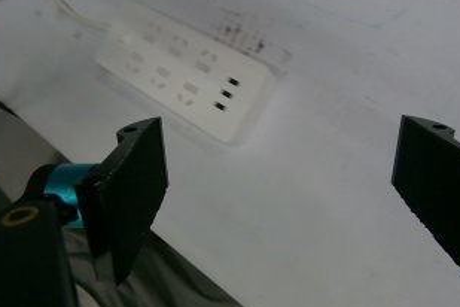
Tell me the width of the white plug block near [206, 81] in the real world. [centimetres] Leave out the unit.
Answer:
8.6
